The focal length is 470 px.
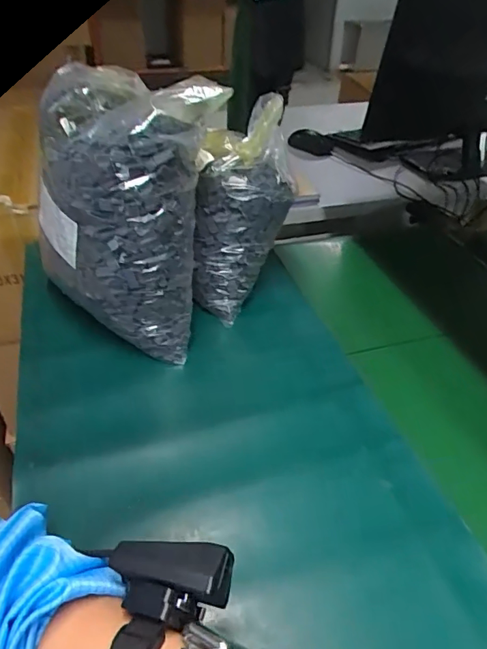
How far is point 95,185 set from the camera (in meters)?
0.427

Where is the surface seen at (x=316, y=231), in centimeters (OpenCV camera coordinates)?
(13.2, -16.8, 84.6)

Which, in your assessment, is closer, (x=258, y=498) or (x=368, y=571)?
(x=368, y=571)

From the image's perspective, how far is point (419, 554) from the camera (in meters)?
0.372

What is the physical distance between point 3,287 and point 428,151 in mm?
917

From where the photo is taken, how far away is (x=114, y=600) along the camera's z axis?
285mm

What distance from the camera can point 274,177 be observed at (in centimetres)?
53.3

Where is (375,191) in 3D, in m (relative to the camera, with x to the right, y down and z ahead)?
(0.250, -0.252, 0.889)

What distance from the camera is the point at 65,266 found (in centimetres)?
51.1

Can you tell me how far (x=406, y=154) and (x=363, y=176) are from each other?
175 millimetres

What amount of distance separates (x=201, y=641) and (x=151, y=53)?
2710 millimetres

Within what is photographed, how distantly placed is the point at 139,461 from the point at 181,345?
0.142 metres

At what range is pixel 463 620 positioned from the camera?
336 mm

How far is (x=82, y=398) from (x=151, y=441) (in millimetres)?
91

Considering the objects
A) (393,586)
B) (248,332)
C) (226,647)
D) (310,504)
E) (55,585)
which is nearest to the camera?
(226,647)

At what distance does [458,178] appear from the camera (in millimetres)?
986

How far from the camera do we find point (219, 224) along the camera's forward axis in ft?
1.770

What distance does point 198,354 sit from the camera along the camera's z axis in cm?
54.6

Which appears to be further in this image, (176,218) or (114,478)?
(176,218)

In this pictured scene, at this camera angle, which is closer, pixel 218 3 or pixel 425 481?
pixel 425 481

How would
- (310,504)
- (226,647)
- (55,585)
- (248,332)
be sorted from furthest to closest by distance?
1. (248,332)
2. (310,504)
3. (55,585)
4. (226,647)

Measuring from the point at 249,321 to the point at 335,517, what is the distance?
0.266 m

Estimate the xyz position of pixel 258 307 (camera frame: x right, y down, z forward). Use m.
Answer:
(0.019, -0.022, 0.609)
